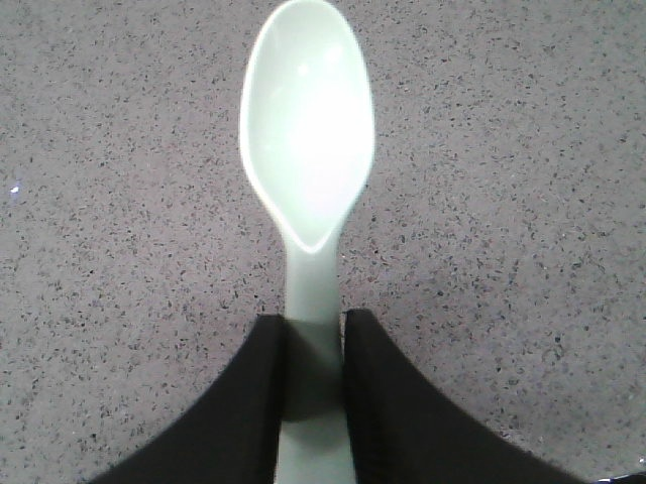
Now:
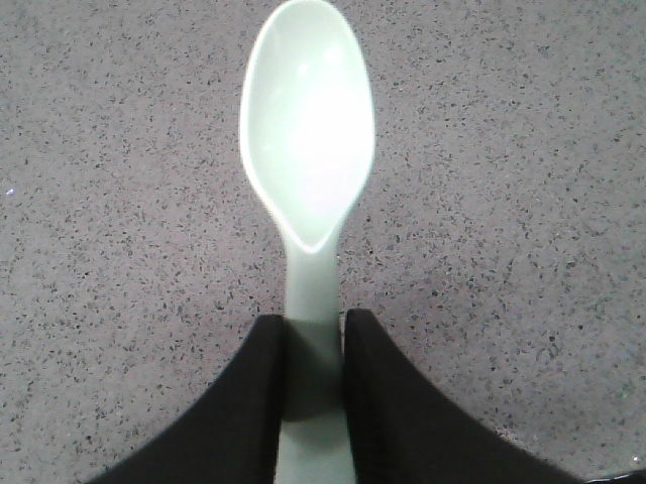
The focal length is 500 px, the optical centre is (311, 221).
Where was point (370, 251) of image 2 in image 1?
[376, 251]
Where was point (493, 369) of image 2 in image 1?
[498, 370]
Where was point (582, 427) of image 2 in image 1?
[588, 428]
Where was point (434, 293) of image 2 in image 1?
[439, 294]
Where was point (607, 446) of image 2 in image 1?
[613, 447]
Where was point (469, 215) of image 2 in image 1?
[475, 215]
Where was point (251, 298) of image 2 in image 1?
[256, 298]
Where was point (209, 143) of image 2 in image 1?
[214, 142]
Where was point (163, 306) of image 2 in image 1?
[168, 304]
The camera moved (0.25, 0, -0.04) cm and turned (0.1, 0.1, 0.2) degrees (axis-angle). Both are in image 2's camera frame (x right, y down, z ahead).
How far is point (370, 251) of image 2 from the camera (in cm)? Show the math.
Match in image 1: (376, 251)
Lens distortion: small
Without the rotation = (376, 251) rotated by (-0.1, -0.1, -0.2) degrees = (375, 252)
Parallax in x = 375 - 370 = 5 px, too small to triangulate
Depth by eye: about 28.2 cm
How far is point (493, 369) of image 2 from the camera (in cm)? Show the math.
Match in image 1: (498, 370)
Lens distortion: small
Without the rotation = (498, 370) rotated by (-0.1, -0.1, -0.2) degrees = (498, 370)
Parallax in x = 498 - 493 = 5 px, too small to triangulate
Depth by eye: about 25.3 cm
